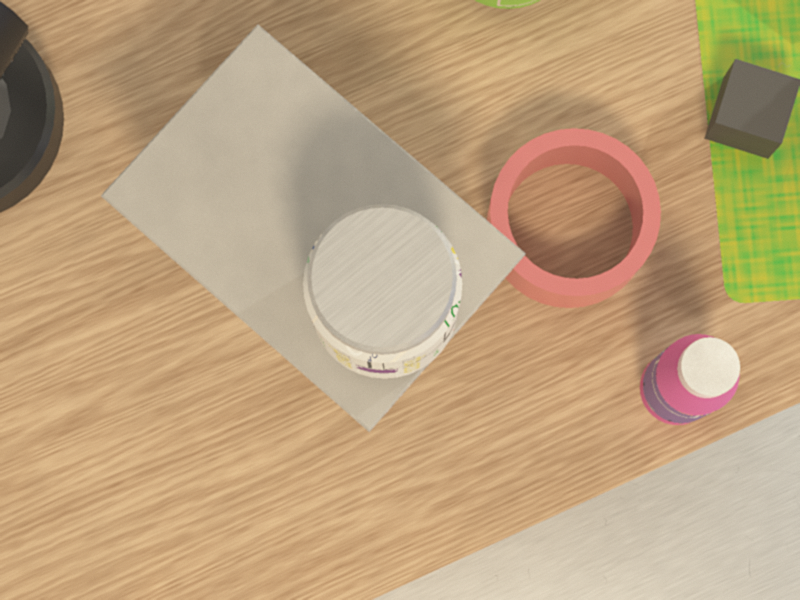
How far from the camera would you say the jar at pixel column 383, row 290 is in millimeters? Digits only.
789
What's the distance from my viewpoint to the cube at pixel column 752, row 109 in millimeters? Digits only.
1012
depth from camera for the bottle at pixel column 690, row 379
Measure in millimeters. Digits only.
912
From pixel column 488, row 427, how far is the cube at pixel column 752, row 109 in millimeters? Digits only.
236
